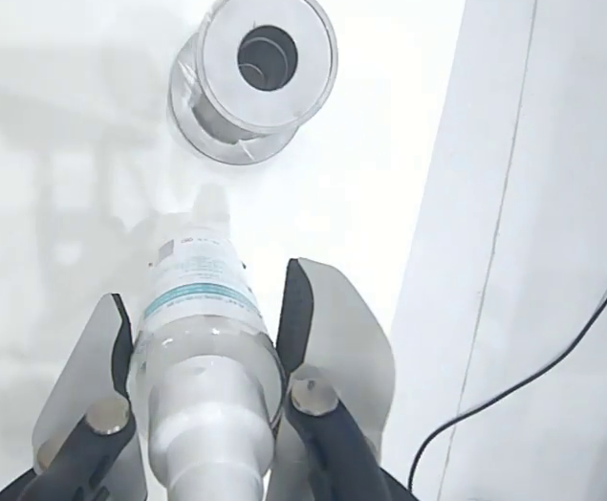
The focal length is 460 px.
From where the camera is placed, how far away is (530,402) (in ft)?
3.290

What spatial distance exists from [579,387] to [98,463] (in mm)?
1160

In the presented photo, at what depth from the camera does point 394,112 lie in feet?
0.767

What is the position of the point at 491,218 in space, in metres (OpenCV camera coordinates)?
(0.342, -0.051, 0.916)

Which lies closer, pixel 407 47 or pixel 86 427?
pixel 86 427

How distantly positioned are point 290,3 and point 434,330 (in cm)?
84.5

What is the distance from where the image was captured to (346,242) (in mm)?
238

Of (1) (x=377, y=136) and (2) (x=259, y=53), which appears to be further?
(1) (x=377, y=136)

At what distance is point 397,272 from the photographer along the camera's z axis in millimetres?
249

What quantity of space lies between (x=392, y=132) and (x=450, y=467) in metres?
0.933

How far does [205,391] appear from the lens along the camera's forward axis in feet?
0.277

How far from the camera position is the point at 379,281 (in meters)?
0.247

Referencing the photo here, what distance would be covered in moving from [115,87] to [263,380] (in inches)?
6.20

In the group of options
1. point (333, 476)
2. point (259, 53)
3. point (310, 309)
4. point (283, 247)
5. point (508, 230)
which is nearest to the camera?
point (333, 476)

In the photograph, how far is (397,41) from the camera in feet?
0.749

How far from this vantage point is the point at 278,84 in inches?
6.17

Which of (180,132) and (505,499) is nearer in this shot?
(180,132)

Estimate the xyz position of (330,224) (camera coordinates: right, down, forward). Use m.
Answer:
(0.012, -0.010, 0.234)

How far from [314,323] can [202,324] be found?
0.024 meters

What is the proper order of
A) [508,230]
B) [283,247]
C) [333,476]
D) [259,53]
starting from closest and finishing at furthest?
[333,476], [259,53], [283,247], [508,230]

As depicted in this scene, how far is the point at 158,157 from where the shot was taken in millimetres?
205

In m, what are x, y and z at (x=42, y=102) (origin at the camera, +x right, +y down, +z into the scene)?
(-0.112, -0.063, 0.187)

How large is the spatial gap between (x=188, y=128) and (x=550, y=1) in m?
0.936
